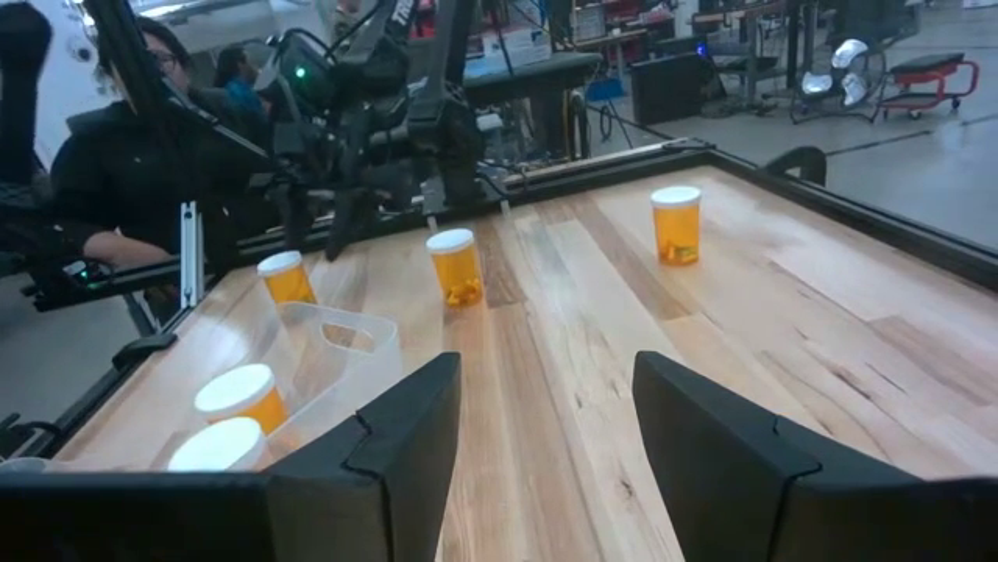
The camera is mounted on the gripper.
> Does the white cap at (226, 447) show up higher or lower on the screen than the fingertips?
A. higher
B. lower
B
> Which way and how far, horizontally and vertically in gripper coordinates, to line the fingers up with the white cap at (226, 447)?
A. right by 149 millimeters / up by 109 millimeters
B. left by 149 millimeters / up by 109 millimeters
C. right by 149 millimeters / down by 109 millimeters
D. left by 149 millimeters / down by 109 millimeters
D
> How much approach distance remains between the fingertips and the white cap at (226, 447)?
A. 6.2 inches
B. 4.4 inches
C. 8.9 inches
B
